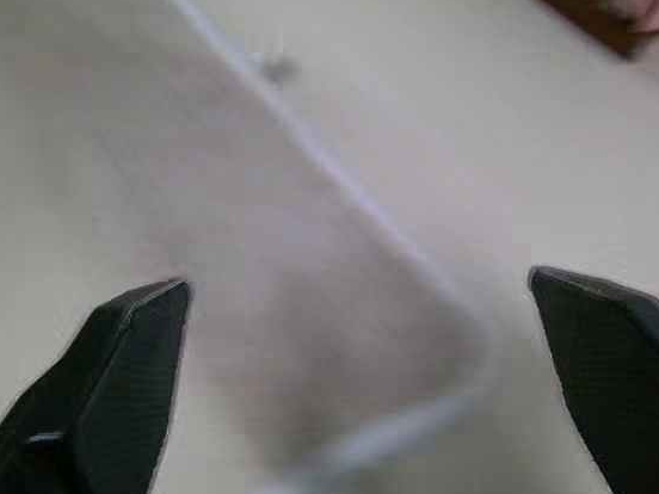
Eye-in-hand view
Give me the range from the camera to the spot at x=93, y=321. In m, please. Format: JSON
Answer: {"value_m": 0.071}
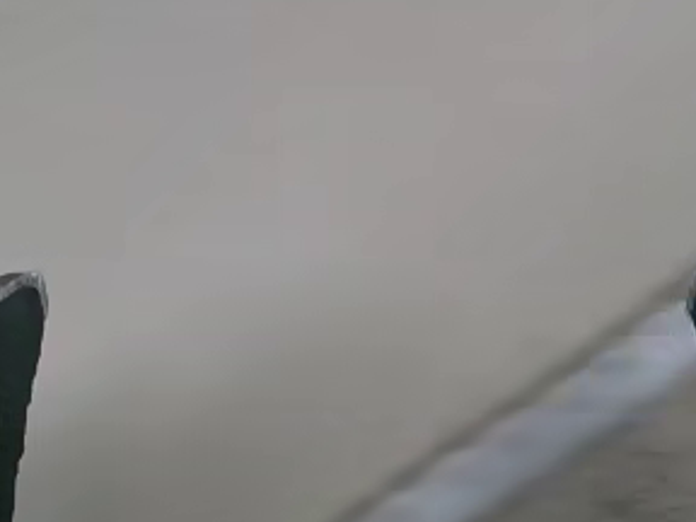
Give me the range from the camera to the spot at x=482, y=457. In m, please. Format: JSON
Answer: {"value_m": 0.145}
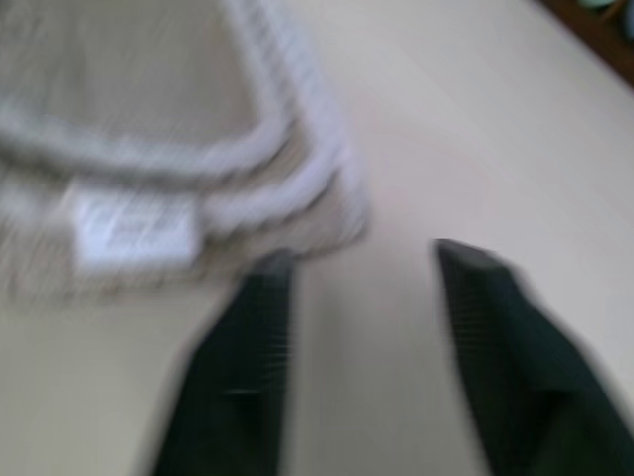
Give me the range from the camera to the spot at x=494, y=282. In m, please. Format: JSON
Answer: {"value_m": 0.074}
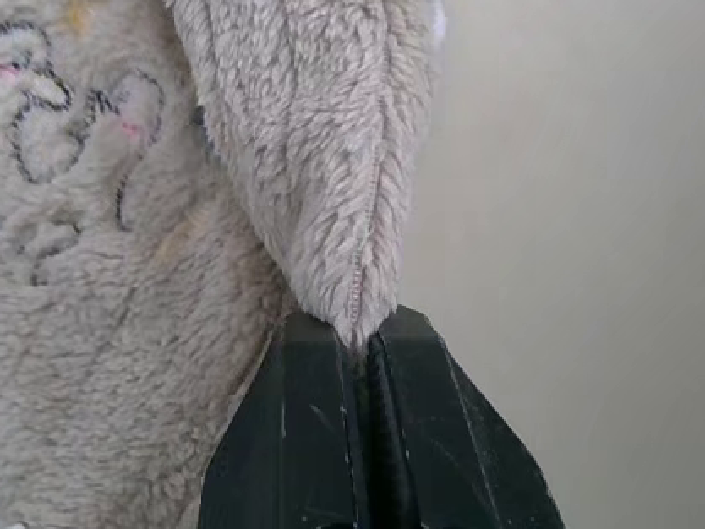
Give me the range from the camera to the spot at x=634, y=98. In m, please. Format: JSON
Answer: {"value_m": 0.107}
